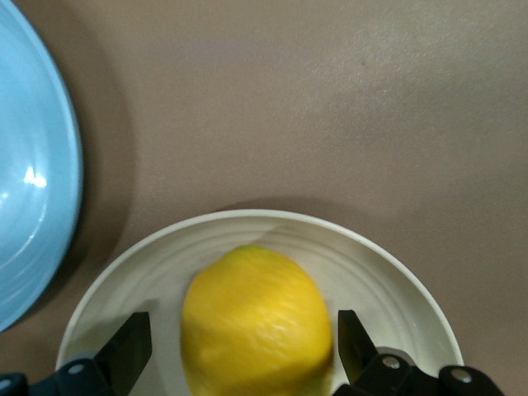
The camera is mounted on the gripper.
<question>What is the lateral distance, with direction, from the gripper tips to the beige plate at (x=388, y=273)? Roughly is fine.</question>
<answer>right: 7 centimetres</answer>
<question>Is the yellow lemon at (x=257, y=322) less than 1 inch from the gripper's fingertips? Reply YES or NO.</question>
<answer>NO</answer>
